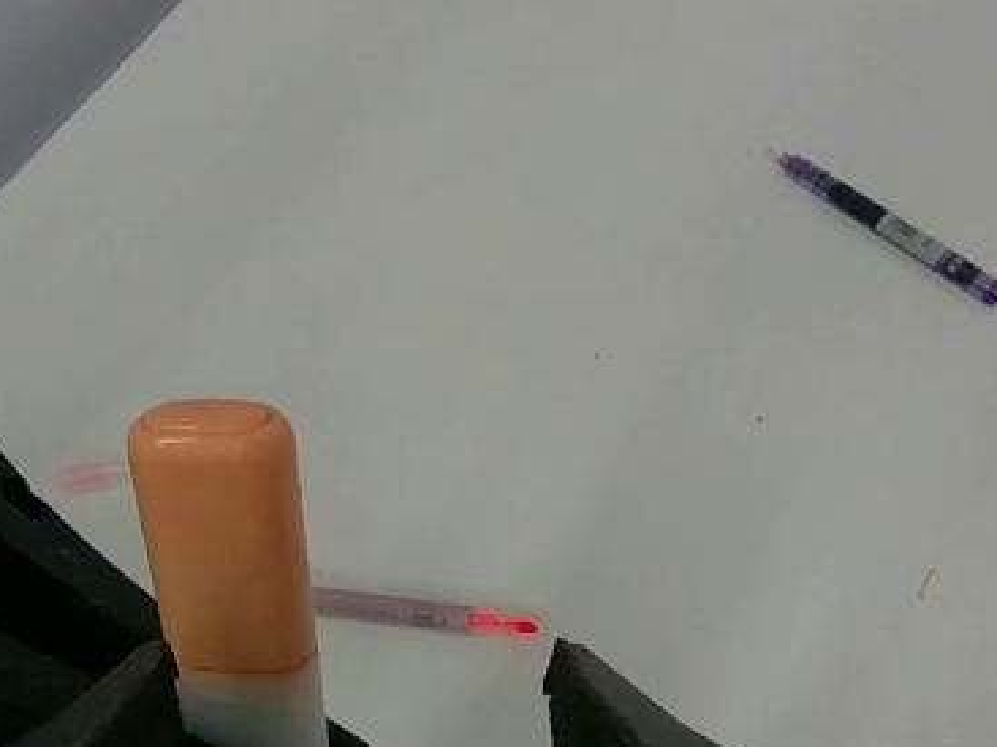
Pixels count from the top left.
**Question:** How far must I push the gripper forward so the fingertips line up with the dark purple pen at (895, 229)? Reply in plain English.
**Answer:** The forward offset of the dark purple pen at (895, 229) from the gripper's fingertips along the tool axis is 12.0 inches.

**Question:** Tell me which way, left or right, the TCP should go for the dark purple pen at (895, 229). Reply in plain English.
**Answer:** Compared with the jaws, the dark purple pen at (895, 229) is off to the right.

